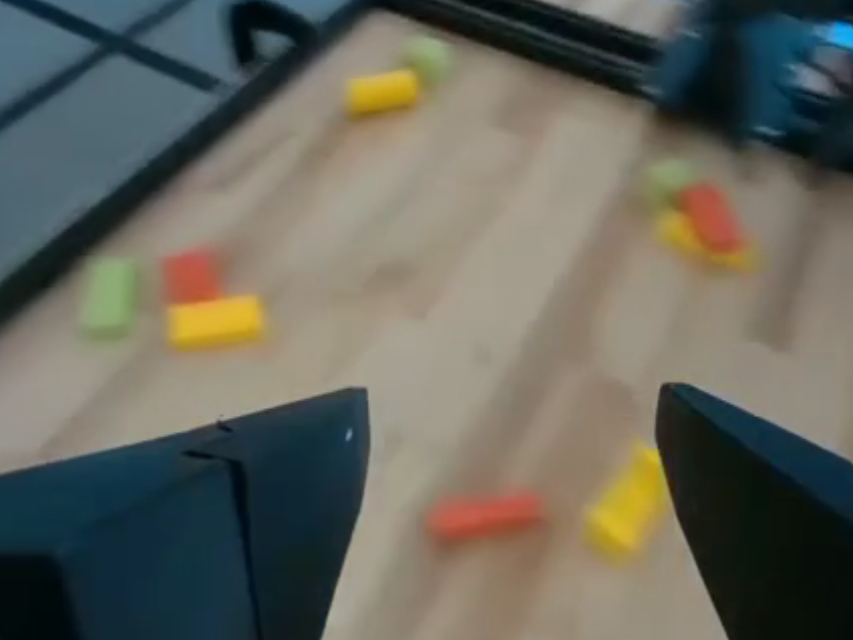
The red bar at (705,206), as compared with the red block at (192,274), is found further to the right in the image.
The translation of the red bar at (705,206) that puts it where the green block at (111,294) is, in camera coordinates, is 43.5 cm left, 6.9 cm down and 4.8 cm back.
